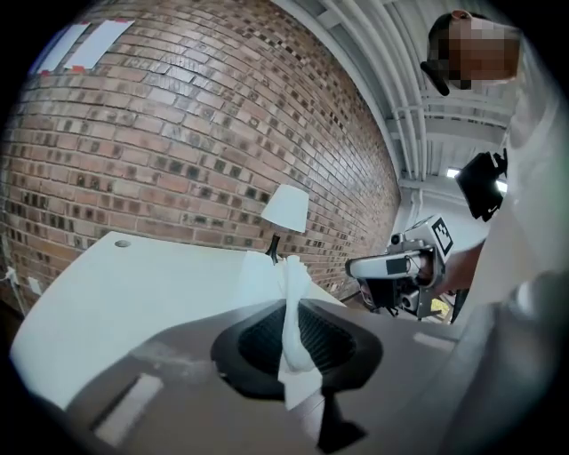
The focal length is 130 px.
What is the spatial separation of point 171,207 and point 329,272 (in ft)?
4.329

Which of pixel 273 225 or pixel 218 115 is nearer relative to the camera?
pixel 218 115

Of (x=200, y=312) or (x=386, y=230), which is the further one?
(x=386, y=230)

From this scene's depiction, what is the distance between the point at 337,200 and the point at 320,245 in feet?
1.278

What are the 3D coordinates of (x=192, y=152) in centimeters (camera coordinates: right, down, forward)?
(-37.2, -30.7, 40.8)

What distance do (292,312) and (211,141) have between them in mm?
628

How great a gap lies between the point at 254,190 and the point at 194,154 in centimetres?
30.3

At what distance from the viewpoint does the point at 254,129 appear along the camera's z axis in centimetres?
51.8

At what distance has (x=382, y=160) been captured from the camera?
1.435 m

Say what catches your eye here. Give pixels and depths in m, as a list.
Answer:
- brick wall (179, 152): 0.378 m

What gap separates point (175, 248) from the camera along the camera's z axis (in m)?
0.420

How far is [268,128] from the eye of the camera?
553 mm

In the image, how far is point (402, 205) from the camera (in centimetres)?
260.5

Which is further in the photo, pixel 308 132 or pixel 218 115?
pixel 308 132

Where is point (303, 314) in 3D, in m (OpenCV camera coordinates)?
(0.011, 0.065, 0.096)

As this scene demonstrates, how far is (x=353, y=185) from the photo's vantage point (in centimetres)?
112.1

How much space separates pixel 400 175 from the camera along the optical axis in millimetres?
2139

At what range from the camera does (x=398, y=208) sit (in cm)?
265.7
